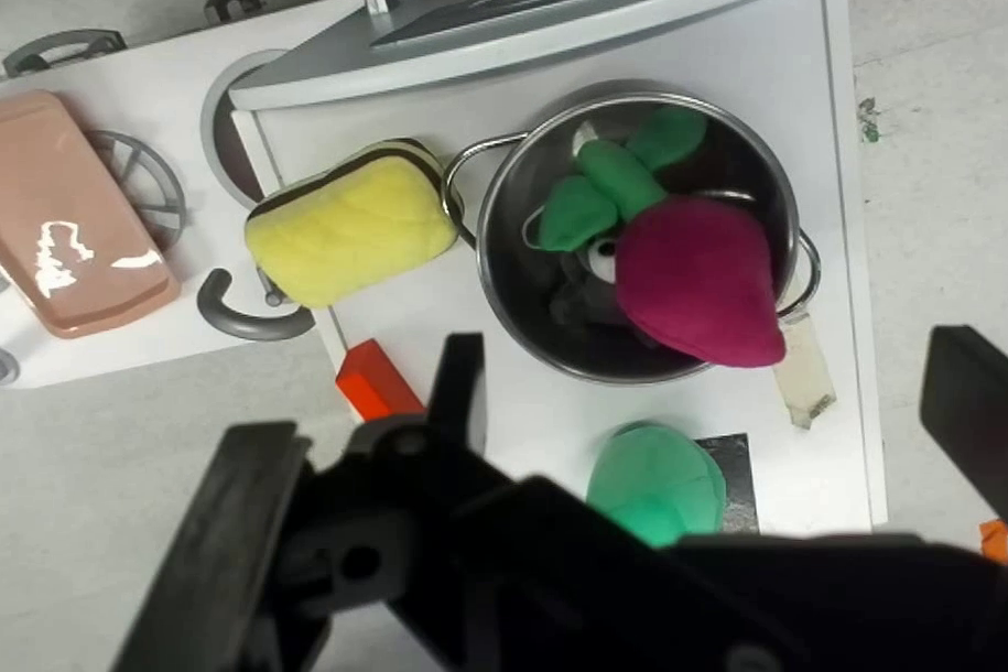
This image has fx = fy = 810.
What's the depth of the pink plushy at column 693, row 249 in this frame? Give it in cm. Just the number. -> 29.6
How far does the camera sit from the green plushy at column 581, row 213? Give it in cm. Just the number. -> 32.0
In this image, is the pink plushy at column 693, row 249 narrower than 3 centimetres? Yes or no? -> No
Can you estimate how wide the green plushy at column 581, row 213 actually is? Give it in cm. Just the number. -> 3.2
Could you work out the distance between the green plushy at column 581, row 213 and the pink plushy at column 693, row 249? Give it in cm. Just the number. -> 5.0
